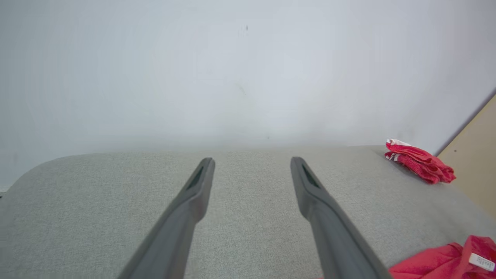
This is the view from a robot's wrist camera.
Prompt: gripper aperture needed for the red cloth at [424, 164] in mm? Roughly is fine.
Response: ~64 millimetres.

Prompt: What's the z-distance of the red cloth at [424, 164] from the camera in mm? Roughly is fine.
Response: ~485 millimetres.

